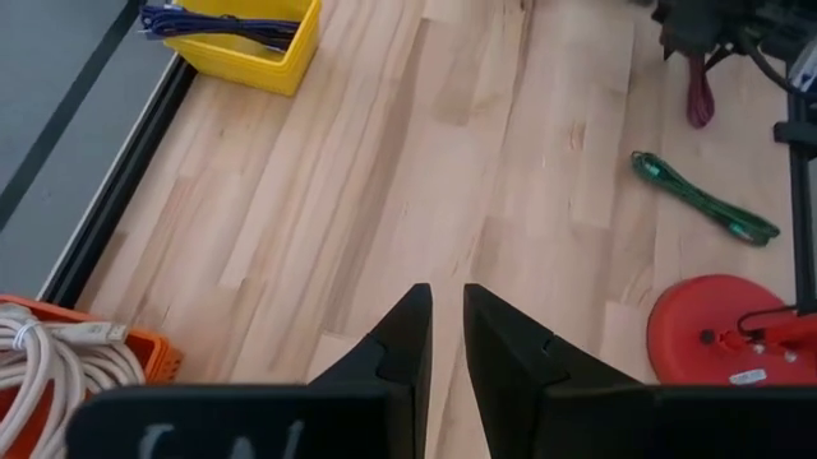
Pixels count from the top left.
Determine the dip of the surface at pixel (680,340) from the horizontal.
10 degrees
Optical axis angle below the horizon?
70 degrees
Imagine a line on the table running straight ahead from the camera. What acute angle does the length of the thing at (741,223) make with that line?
55 degrees
